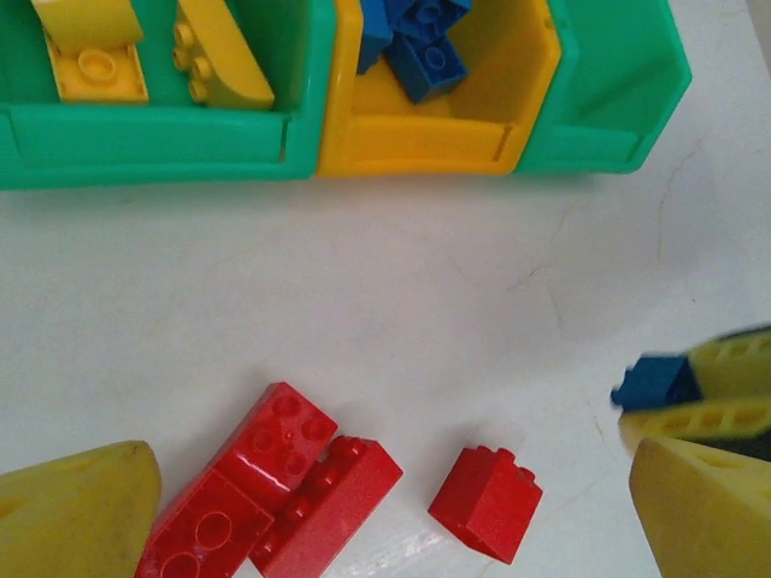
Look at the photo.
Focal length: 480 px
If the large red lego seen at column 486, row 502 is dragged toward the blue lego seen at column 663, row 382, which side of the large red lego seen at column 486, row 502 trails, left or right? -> Left.
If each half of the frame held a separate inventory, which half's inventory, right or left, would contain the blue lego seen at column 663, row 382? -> Right.
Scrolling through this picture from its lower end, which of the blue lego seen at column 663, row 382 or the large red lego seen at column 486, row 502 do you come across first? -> The large red lego.
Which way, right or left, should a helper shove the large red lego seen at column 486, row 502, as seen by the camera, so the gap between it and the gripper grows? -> Right.
